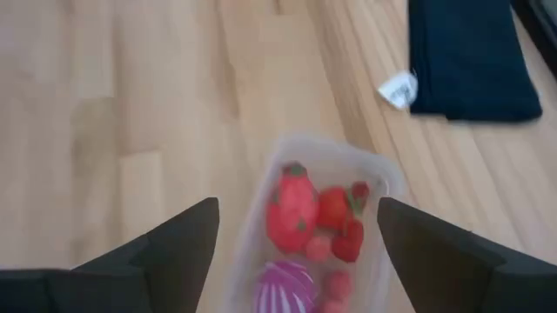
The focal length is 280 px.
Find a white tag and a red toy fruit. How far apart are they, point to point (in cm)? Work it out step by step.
White tag: pixel (399, 89), depth ≈ 32.9 cm
Red toy fruit: pixel (292, 203), depth ≈ 23.9 cm
Difference in the image plane ≈ 17.6 cm
Depth difference = 32.9 - 23.9 = 9.0 cm
Straight-line distance = sqrt(difference in the image plane^2 + depth difference^2) = sqrt(17.6^2 + 9.0^2) = 19.8 cm
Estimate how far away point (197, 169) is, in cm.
29.9
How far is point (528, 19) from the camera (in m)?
0.36
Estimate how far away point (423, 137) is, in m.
0.31
